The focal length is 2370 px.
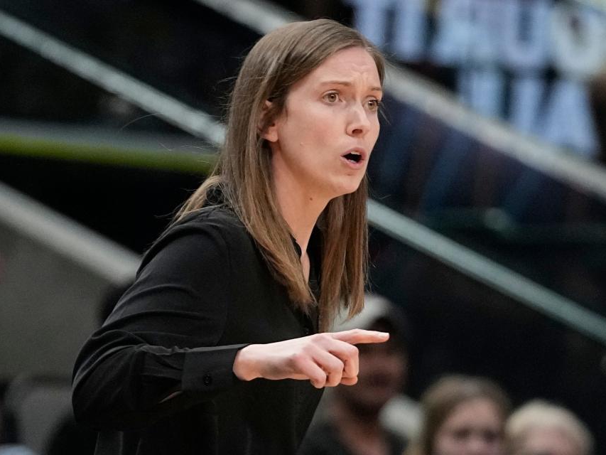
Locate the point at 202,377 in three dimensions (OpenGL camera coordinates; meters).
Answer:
(-0.14, -0.21, -3.26)

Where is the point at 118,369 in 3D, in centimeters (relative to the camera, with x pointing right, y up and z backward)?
(-25, -20, -327)

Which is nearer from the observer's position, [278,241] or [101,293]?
[278,241]

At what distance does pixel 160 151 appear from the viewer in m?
10.4

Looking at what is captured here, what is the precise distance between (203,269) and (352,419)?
174 inches

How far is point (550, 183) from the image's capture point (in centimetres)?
1298

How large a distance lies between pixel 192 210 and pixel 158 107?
21.1 feet

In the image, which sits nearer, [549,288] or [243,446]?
[243,446]

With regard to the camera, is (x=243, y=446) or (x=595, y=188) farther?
(x=595, y=188)

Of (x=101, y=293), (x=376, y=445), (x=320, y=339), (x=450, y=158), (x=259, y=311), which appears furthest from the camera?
(x=450, y=158)

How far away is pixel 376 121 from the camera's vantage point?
12.9 ft

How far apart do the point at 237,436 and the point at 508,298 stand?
6768 millimetres

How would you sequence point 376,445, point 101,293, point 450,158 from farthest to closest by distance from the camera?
point 450,158 > point 101,293 > point 376,445

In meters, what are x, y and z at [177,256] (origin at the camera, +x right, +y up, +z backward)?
(-0.18, -0.04, -3.44)

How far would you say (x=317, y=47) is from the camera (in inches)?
151

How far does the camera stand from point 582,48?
50.3 feet

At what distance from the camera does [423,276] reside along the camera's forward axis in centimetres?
1034

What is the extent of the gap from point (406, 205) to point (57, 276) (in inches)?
77.4

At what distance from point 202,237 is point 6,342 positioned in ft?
20.2

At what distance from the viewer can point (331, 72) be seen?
3.82 m

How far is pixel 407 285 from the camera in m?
10.3

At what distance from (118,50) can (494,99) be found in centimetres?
438

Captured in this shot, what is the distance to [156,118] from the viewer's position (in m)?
10.3
